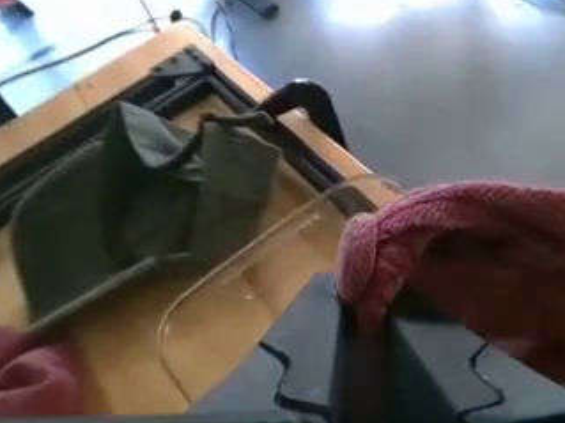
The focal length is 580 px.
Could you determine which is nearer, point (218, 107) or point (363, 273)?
point (363, 273)

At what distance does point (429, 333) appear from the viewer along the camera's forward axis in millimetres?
77

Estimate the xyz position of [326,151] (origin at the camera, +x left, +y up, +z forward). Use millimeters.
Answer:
(-40, 54, 513)

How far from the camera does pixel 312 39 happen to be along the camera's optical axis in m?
2.21

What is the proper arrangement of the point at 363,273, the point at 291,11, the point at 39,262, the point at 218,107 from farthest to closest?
1. the point at 291,11
2. the point at 218,107
3. the point at 39,262
4. the point at 363,273

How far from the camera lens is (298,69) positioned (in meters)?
2.11

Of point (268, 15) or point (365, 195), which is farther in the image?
point (268, 15)

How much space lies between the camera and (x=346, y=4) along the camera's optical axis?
2299 mm

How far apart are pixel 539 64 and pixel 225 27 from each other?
1.30m

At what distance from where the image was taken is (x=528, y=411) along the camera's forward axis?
0.188ft

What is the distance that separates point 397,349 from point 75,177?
0.51 m

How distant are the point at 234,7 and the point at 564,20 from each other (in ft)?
4.47

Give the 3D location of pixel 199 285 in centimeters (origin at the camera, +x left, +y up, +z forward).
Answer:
(6.7, -6.0, 47.1)

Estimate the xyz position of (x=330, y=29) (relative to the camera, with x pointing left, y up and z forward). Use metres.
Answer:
(-0.189, 0.711, 2.215)

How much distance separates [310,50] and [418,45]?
16.20 inches

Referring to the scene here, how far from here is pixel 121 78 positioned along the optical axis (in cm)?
70.4

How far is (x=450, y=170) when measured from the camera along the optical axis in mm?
1602

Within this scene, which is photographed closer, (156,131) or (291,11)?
(156,131)

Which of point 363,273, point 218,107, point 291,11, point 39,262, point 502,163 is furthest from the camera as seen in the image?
point 291,11

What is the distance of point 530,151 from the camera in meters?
1.56

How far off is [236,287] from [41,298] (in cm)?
18.3

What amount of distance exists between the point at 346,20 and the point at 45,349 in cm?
202.7

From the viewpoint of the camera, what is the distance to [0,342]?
1.502ft
